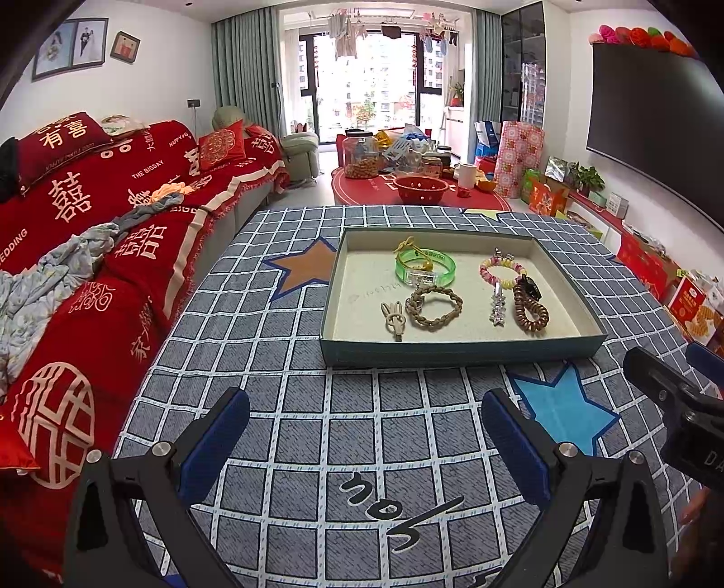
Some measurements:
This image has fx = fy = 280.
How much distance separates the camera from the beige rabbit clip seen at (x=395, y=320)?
About 27.3 centimetres.
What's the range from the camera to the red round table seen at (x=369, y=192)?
Around 97.4 centimetres.
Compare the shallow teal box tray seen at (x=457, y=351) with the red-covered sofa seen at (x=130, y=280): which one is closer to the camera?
The shallow teal box tray, by the look of it.
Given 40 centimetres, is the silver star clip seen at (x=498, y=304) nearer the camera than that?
Yes
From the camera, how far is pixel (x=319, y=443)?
Its depth is about 18.7 centimetres.
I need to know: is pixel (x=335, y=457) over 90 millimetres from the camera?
Yes
